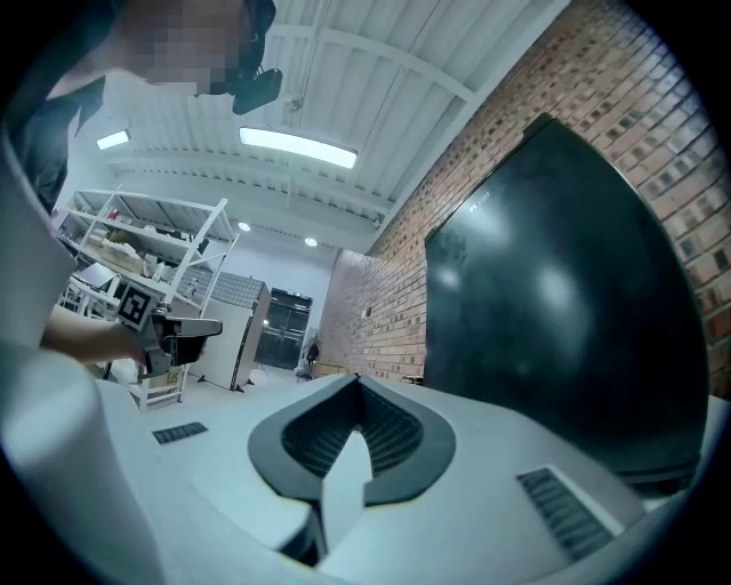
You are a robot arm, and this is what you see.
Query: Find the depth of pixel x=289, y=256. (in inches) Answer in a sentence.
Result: Measured from the camera, pixel x=289, y=256 is 211.2 inches away.
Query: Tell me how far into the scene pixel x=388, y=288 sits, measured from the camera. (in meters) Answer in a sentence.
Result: Looking through the camera, pixel x=388, y=288 is about 1.536 meters away.
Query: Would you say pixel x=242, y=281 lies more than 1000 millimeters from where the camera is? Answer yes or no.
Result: yes
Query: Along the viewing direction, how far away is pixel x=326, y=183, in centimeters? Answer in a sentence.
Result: From the viewpoint of this photo, pixel x=326, y=183 is 195.7 centimeters away.
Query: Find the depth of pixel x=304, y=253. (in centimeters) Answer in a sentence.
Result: The camera sees pixel x=304, y=253 at a depth of 554.6 centimeters.
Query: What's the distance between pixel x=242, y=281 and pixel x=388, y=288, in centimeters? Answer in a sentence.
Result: Pixel x=242, y=281 and pixel x=388, y=288 sit about 237.9 centimeters from each other.
